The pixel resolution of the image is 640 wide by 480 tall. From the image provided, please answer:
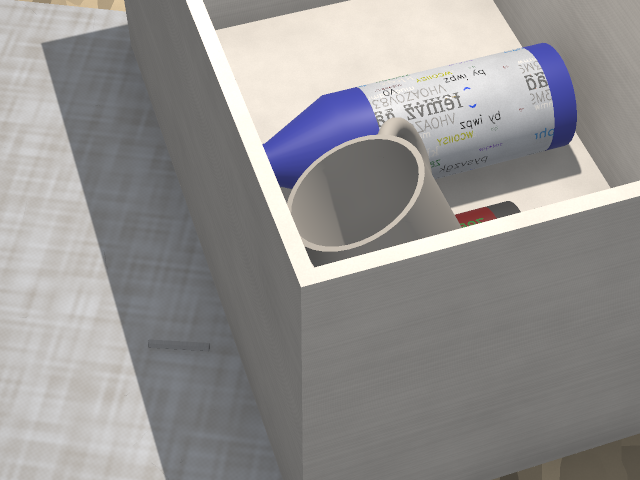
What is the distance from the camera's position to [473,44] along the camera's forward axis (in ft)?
2.765

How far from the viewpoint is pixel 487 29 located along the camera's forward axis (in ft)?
2.795

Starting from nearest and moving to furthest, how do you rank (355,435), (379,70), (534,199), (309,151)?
(355,435) < (309,151) < (534,199) < (379,70)

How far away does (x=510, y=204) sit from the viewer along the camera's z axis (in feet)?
2.309

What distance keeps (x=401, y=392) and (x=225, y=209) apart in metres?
0.128

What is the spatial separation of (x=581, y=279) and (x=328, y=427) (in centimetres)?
12.8

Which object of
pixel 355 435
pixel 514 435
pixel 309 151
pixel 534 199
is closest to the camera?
pixel 355 435

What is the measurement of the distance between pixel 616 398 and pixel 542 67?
0.717ft

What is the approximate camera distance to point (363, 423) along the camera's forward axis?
550mm

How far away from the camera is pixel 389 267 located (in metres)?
0.460

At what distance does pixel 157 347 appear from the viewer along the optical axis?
27.23 inches

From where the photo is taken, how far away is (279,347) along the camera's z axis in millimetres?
539

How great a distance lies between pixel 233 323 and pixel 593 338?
211 millimetres

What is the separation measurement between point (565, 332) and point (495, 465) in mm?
117

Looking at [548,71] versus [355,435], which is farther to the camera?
[548,71]

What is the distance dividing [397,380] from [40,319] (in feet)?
0.861

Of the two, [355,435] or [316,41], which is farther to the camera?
[316,41]

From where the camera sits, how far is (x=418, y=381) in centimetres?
53.6

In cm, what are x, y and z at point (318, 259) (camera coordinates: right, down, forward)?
(-0.1, 0.9, 58.5)

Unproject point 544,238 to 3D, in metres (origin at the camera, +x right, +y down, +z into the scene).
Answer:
(0.088, -0.001, 0.480)

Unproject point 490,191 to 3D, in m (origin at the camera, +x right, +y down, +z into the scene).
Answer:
(0.106, -0.030, 0.763)

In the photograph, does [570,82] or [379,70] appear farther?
[379,70]

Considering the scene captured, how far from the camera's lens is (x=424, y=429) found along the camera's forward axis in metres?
0.574
